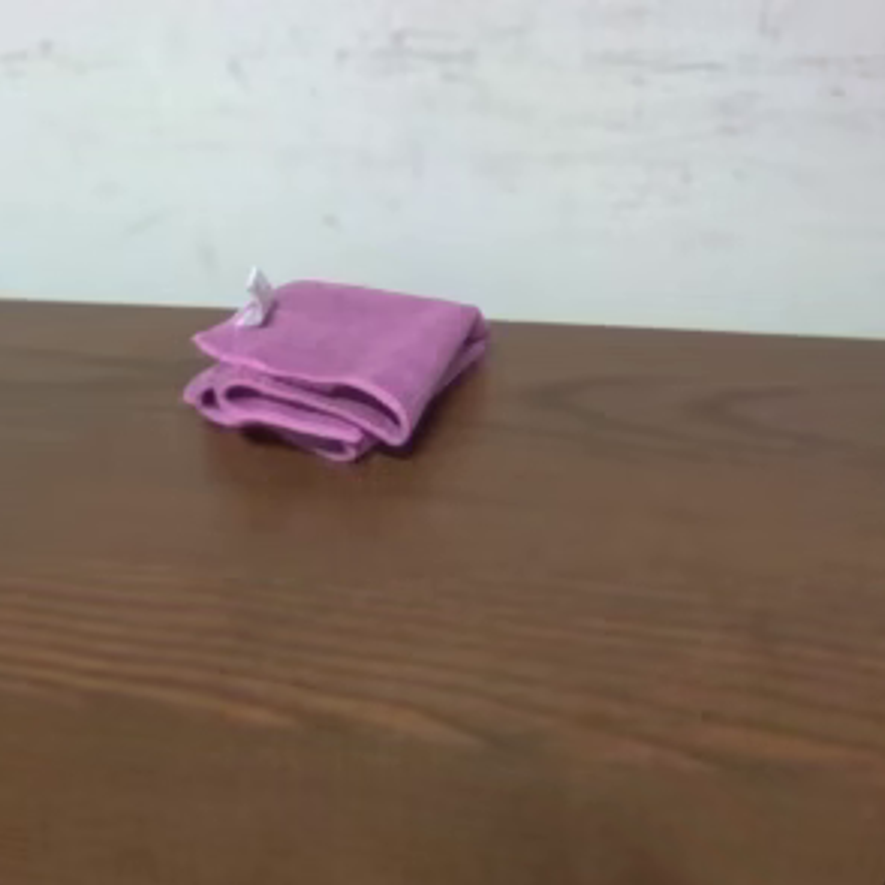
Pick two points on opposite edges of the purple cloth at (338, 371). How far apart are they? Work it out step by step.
True size ≈ 11.7 cm
Edge pixels: (201, 349), (442, 389)
Size in the image = √((442 - 201)² + (389 - 349)²) = 244 px
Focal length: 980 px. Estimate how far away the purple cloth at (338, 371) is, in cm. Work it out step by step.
Depth = focal length × true size / size in the image = 980 × 11.7 / 244 = 47.0 cm
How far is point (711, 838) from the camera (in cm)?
29.0
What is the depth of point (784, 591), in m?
0.385
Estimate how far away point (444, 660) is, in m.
0.356
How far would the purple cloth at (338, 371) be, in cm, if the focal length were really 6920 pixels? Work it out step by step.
Depth = focal length × true size / size in the image = 6920 × 11.7 / 244 = 331.8 cm
